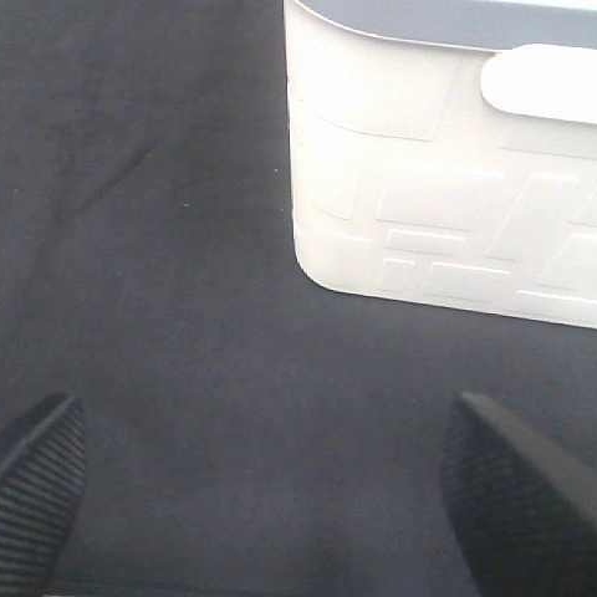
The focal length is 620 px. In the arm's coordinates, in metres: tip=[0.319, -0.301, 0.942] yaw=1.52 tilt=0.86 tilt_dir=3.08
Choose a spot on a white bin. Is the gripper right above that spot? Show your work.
White bin: at (478, 137)
Going straight down, the gripper lands at: (244, 545)
Offset right in the image ≈ 0.085 m
Offset up in the image ≈ 0.132 m
Image right, in the arm's axes = (cos(yaw), sin(yaw)) = (cos(1.52), sin(1.52)) = (0.051, 0.999)
Image up, in the arm's axes = (-sin(yaw), cos(yaw)) = (-0.999, 0.051)
Move = offset right · image right + offset up · image up = 0.085 · (0.051, 0.999) + 0.132 · (-0.999, 0.051) = (-0.128, 0.092) m
Goal = tip + move = (0.319, -0.301) + (-0.128, 0.092) = (0.191, -0.209) m
Distance to move = √((-0.128)² + 0.092²) = 0.158 m
Lined up (within 0.02 m)? 0.158 ≥ 0.02, so no
